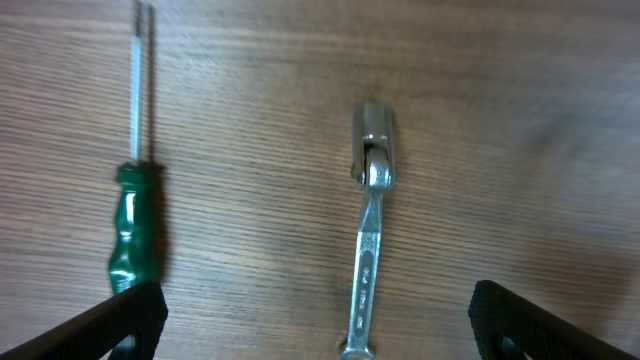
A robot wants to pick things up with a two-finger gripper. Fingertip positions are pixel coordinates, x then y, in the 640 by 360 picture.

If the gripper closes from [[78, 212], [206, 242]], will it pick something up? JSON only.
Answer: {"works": true}

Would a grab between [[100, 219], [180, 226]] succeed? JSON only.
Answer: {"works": true}

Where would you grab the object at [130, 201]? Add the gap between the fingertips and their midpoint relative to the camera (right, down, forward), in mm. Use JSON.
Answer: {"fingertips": [[101, 217], [179, 225]], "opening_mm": 37, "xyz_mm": [-85, 19, 152]}

